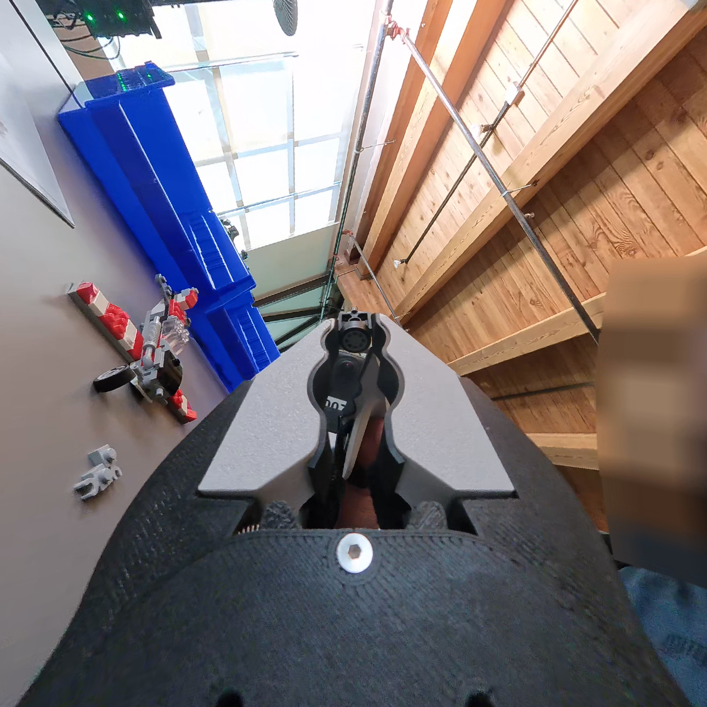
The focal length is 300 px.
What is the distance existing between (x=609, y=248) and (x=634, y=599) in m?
2.772

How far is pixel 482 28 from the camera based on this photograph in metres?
2.275

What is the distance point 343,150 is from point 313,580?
172.94 inches

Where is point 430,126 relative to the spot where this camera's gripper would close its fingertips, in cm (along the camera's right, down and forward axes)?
(77.7, -227.0, 283.5)

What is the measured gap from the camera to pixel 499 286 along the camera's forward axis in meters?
3.278

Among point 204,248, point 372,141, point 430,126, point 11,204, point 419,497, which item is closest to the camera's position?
point 419,497

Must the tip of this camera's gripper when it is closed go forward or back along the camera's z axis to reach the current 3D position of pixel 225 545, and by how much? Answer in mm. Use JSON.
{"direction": "back", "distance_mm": 101}

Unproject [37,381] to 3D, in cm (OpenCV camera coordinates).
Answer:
(-11.0, 1.0, 10.3)

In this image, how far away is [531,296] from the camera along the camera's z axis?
2.972 metres

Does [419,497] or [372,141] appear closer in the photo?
[419,497]

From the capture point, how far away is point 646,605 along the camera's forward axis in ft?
0.839

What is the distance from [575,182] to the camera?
225.4 cm

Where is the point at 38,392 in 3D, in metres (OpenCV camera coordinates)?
(-0.108, 0.013, 0.101)

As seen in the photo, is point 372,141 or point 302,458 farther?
point 372,141

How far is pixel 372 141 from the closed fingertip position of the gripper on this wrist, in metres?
4.286

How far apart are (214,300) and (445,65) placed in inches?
128.63

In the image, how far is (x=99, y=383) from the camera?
132 mm

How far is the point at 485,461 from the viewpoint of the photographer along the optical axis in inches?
2.75

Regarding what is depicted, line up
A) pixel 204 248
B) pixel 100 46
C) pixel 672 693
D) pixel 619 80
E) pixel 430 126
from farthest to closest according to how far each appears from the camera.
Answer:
1. pixel 430 126
2. pixel 100 46
3. pixel 619 80
4. pixel 204 248
5. pixel 672 693

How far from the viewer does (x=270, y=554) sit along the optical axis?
1.98 inches

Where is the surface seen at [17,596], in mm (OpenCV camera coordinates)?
(-78, 56, 69)

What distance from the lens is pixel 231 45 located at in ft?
7.392

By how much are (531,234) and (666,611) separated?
7.791ft

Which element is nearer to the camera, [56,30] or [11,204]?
[11,204]

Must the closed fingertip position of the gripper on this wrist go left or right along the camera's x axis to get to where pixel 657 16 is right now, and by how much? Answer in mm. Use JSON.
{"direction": "right", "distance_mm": 1451}

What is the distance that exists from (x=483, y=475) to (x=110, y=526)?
0.128 m

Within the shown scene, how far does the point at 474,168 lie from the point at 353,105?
4.756 feet
